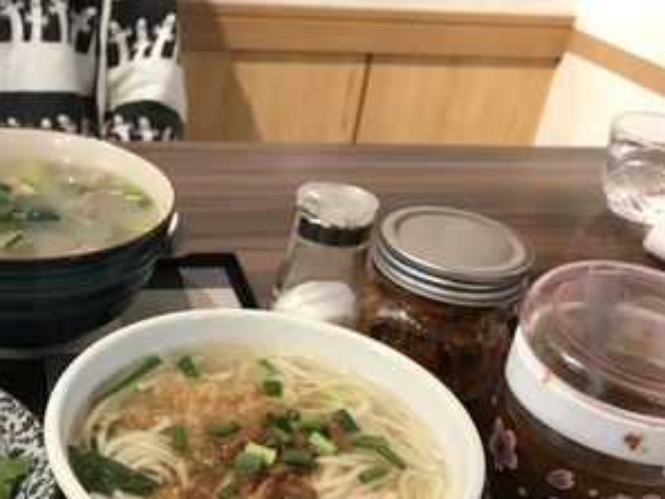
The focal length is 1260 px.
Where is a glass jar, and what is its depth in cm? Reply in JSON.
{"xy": [446, 296], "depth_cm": 49.3}
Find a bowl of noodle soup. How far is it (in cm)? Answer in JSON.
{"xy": [260, 462], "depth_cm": 45.1}
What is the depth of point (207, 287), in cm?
60.8
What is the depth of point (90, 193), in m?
0.579
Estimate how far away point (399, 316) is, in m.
0.514
